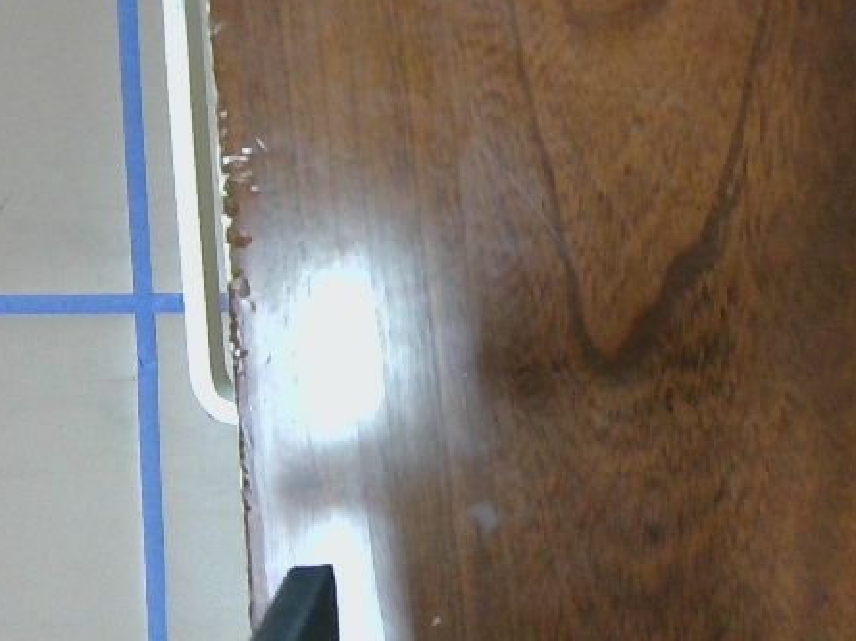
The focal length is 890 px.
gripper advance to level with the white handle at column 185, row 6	0.139m.
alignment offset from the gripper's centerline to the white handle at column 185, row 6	Left: 0.125m, then up: 0.123m.
